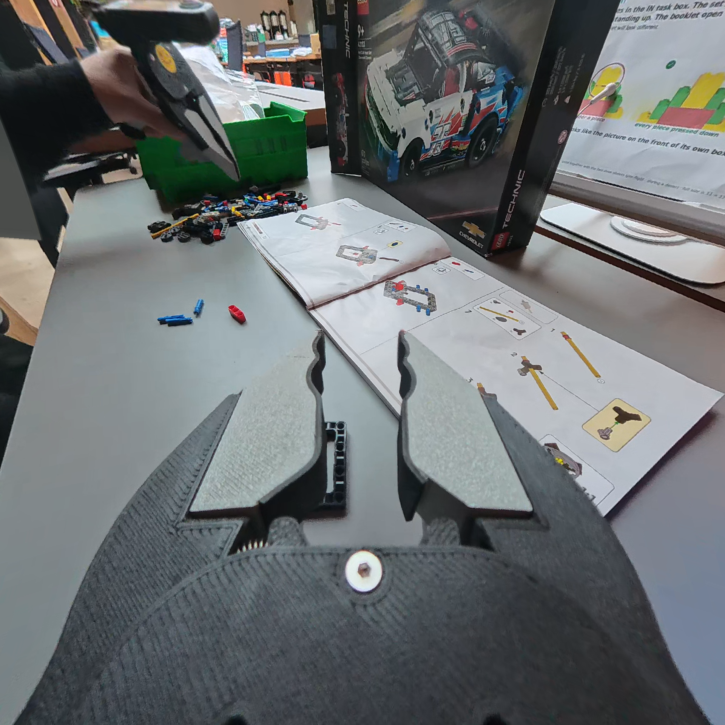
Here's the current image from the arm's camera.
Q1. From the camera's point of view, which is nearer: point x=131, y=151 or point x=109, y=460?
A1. Point x=109, y=460.

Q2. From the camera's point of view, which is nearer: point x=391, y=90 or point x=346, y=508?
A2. Point x=346, y=508.

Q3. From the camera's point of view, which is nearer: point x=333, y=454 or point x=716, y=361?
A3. Point x=333, y=454.

